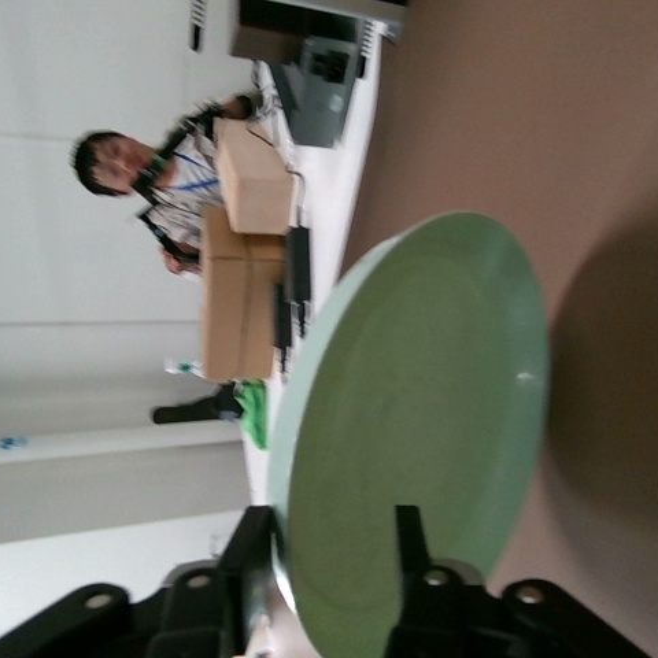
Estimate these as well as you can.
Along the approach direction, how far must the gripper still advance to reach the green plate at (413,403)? Looks like 0.05 m.
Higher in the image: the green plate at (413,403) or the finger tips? In the image, the green plate at (413,403) appears higher than the finger tips.
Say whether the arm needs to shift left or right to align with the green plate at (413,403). Should be right.
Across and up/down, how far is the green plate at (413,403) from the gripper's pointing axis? It's 0.03 m to the right and 0.03 m up.
